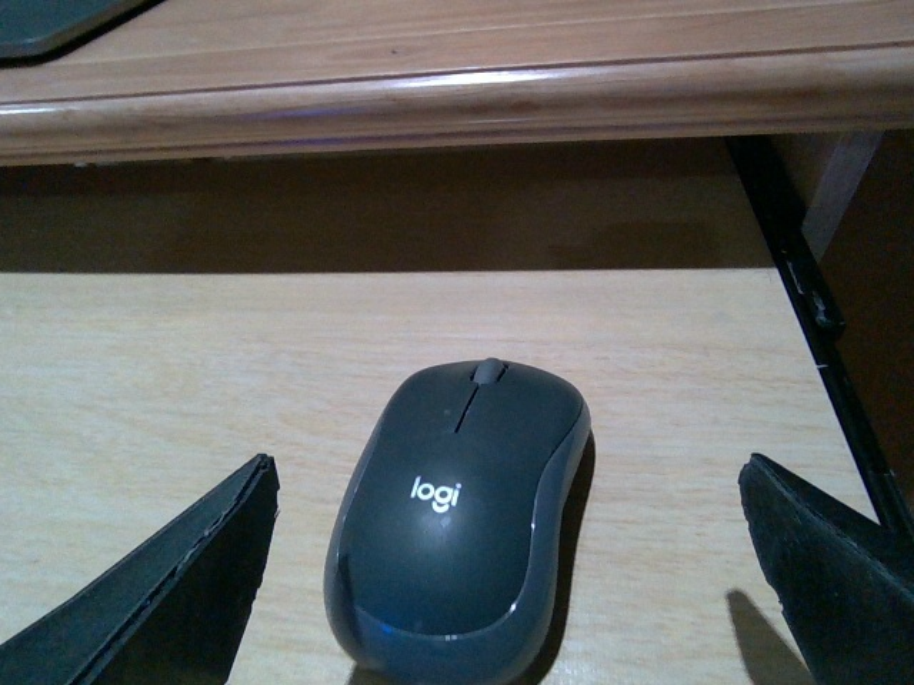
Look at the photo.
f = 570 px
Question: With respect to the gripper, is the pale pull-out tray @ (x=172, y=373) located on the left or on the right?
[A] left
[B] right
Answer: A

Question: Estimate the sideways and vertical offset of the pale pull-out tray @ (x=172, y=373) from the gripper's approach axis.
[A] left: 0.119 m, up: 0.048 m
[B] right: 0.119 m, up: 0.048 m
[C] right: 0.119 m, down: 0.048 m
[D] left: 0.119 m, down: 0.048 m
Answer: D

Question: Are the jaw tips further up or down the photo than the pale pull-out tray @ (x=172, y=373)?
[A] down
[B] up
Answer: A

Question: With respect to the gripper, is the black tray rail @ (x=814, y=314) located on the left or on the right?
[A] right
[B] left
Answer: A

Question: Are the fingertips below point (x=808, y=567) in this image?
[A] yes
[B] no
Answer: B

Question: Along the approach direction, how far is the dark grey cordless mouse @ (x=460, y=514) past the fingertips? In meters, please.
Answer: 0.013 m.

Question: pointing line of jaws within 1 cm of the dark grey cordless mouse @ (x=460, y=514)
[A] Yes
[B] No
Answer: B

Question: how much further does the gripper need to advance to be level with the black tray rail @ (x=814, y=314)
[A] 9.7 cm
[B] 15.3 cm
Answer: A

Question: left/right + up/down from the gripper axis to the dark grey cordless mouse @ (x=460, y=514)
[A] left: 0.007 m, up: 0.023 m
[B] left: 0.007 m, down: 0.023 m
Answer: B

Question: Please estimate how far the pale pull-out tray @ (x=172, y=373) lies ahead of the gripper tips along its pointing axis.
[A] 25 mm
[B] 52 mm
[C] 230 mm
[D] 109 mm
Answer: D

